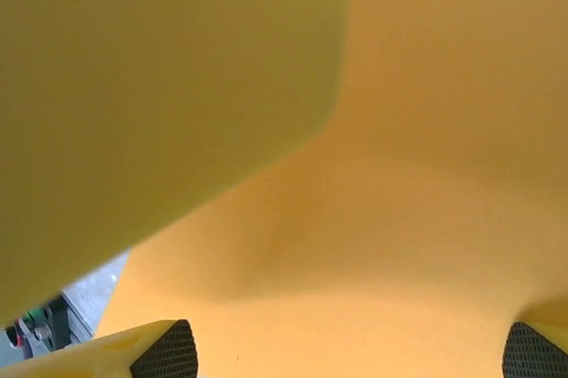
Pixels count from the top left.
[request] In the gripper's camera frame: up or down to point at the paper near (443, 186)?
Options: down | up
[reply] up
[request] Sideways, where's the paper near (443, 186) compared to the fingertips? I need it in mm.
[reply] 18 millimetres right
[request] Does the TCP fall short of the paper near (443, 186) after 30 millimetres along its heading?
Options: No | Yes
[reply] No
